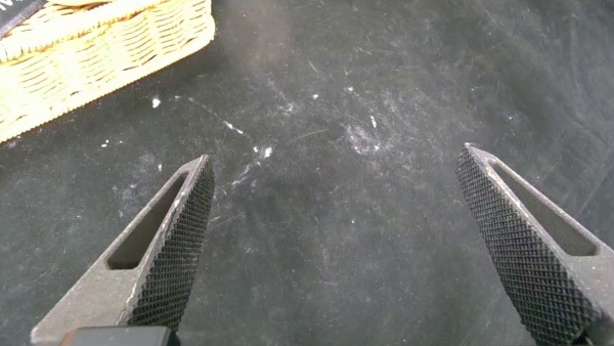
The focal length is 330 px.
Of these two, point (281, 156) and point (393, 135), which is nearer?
point (281, 156)

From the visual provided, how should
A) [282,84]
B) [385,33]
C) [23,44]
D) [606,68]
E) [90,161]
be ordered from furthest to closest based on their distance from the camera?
[606,68] → [385,33] → [282,84] → [90,161] → [23,44]

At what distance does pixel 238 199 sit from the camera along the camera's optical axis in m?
0.236

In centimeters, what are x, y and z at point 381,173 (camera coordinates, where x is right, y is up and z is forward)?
(6.1, 0.0, 27.4)

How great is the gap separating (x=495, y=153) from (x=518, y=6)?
0.747ft

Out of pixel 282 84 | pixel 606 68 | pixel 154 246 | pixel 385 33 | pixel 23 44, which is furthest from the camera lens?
pixel 606 68

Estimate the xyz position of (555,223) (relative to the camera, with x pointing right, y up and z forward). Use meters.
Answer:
(0.065, -0.013, 0.085)

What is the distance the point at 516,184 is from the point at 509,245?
0.018m

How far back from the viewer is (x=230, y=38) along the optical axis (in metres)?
0.283

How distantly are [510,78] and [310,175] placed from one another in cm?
26.7

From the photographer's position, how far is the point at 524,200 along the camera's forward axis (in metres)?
0.095

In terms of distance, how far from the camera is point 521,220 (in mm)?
87

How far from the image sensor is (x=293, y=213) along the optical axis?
0.794ft

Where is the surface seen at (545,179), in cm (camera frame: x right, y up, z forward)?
(23.4, -0.7, 32.0)

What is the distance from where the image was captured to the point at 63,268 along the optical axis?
0.194 m

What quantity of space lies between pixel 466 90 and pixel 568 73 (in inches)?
6.29

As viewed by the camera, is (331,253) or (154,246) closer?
(154,246)

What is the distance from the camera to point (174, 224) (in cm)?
8.9

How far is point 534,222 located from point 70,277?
0.231 meters

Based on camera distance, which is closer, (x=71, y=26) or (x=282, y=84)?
(x=71, y=26)

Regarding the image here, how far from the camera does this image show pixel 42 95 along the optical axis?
0.668ft

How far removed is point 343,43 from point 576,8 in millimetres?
362

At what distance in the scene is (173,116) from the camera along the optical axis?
0.245 meters
